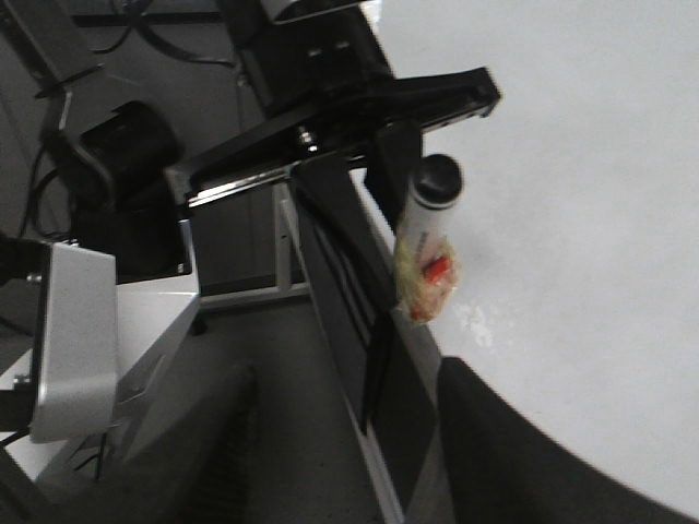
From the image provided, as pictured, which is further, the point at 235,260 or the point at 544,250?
the point at 235,260

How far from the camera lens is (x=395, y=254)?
18.5cm

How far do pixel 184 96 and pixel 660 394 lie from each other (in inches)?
37.23

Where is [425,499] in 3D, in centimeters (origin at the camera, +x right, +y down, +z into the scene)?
(7.2, 24.9, 53.9)

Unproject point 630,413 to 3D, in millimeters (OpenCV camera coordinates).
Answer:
(146, 86, 285)

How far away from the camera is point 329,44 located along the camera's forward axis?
0.219m

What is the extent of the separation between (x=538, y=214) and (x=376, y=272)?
0.192 meters

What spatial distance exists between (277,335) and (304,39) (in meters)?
1.196

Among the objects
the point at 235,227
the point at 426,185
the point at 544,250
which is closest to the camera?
the point at 426,185

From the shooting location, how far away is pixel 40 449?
1.573 ft

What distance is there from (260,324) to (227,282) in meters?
0.146

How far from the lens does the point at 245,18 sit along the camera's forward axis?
9.03 inches

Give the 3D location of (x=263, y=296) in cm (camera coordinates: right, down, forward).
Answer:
(-23.5, 12.0, 139.7)

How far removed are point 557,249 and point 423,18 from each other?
31.1cm

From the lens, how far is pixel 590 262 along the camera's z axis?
13.09 inches

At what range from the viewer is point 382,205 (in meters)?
0.240

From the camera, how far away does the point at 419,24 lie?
54.3 centimetres

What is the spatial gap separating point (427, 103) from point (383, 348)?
1.262 feet

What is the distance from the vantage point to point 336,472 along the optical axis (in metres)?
1.097

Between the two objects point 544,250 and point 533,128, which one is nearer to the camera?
point 544,250

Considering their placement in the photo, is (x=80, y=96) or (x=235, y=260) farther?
(x=235, y=260)

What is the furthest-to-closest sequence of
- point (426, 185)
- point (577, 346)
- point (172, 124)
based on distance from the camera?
point (172, 124) → point (577, 346) → point (426, 185)

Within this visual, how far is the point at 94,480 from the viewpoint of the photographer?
0.534 m
